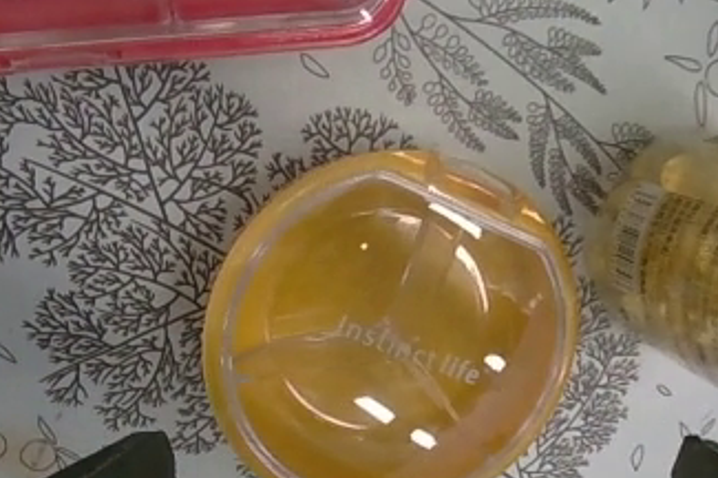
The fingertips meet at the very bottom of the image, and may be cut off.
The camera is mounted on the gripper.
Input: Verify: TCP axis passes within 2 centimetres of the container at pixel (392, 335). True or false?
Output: True
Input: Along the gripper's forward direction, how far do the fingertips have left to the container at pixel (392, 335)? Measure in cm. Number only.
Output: 3.3
